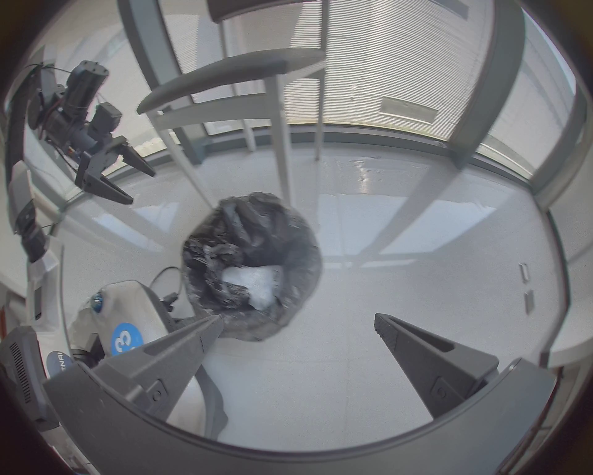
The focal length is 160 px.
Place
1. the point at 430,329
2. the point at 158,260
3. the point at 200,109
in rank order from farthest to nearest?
the point at 158,260 > the point at 430,329 > the point at 200,109

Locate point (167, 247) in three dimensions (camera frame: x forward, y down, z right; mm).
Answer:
(544, 34, -523)

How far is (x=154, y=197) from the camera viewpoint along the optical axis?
68.8 centimetres

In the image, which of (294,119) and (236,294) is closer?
(236,294)

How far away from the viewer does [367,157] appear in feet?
2.23

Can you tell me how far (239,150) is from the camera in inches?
29.86

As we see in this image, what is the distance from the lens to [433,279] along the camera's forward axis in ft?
1.36

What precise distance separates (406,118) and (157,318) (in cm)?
120.9

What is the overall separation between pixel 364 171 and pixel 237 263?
2.092 ft

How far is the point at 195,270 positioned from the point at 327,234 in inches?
15.79

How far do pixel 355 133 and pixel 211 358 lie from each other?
1.09 m

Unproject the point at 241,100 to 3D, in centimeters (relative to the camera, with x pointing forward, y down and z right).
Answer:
(19.6, -21.8, -8.6)

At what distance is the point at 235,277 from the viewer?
0.29m

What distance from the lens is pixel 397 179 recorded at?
0.61 metres

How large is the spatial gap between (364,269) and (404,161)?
24.27 inches

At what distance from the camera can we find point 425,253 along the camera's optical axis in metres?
0.46

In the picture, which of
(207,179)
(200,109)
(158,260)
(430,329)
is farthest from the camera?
(207,179)

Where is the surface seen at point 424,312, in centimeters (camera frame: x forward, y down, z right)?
(38.0, 22.4, 39.3)

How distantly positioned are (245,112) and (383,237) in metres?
0.52

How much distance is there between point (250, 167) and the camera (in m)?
0.69

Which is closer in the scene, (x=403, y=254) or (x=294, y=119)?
(x=403, y=254)

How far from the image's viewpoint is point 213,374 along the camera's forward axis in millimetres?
351
